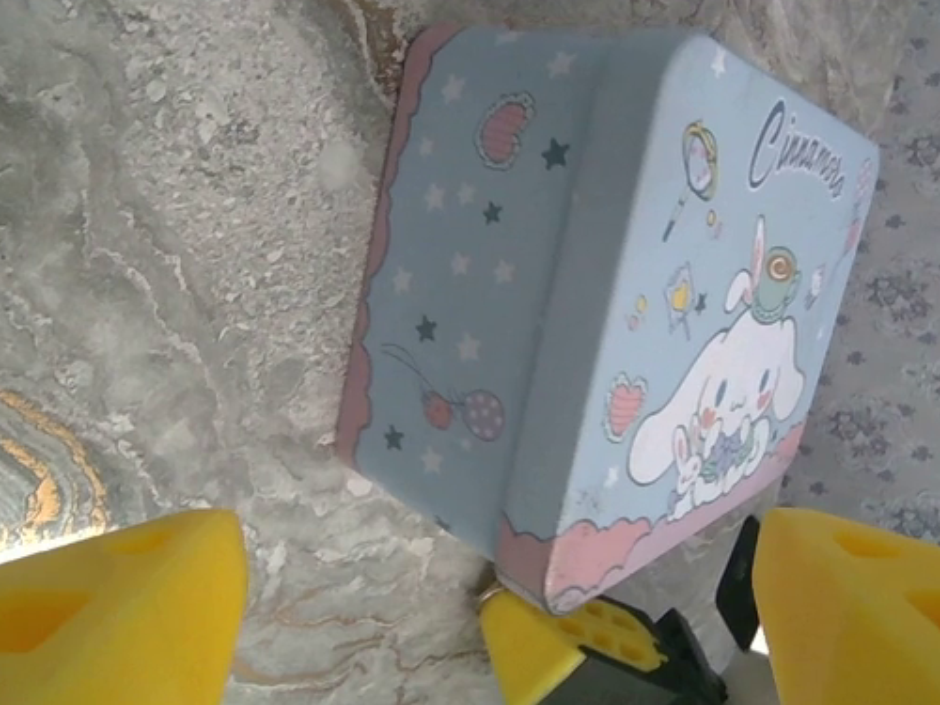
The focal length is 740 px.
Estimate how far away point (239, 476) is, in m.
0.181
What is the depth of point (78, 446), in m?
0.149
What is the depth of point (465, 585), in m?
0.270
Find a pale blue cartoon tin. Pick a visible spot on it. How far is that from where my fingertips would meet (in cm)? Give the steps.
Where the fingertips would meet: pixel (498, 551), depth ≈ 9.3 cm
Pale blue cartoon tin: pixel (619, 220), depth ≈ 14.5 cm
Ahead = object depth − fingertip depth = 14.5 − 9.3 = 5.2 cm
Right of the fingertips ≈ 2.4 cm
Down from the fingertips ≈ -4.5 cm
Distance = √(ahead² + right² + down²) = √(5.2² + 2.4² + (-4.5)²) = 7.3 cm
